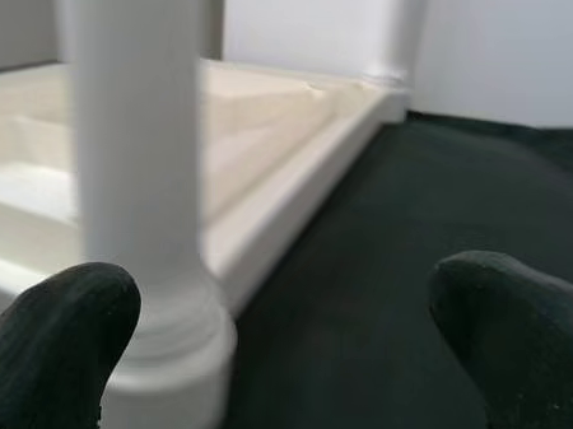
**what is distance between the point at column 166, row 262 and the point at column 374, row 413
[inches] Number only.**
3.9

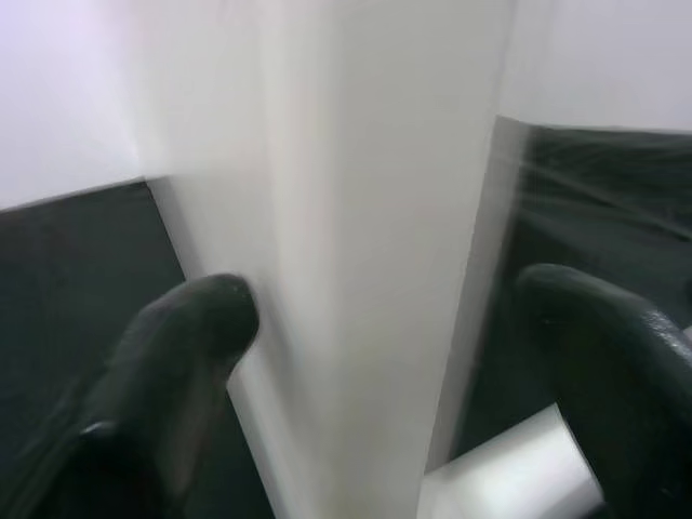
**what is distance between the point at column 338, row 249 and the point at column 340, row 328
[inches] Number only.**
0.6

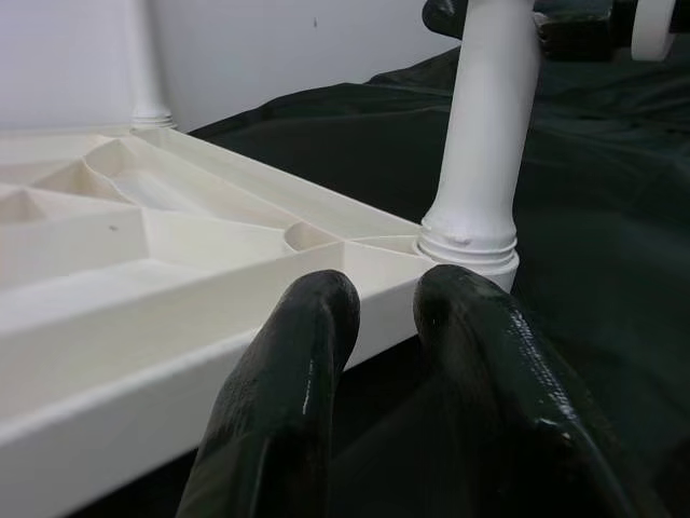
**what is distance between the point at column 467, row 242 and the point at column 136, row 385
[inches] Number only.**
6.5

